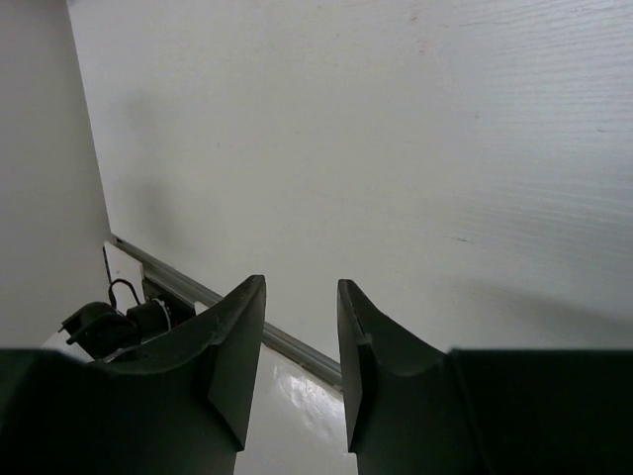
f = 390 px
which is nearer, the spot at (544,303) or the spot at (72,347)
A: the spot at (544,303) B: the spot at (72,347)
A

Which is nearer to the camera, would you say: the spot at (324,151) or the spot at (464,159)?
A: the spot at (324,151) B: the spot at (464,159)
B

At what distance from the camera does the spot at (249,160) appear?
A: 276 millimetres B: 411 millimetres
B

How much farther than the spot at (271,430) is the spot at (123,271) from the camera?
A: 286 millimetres B: 133 millimetres
A

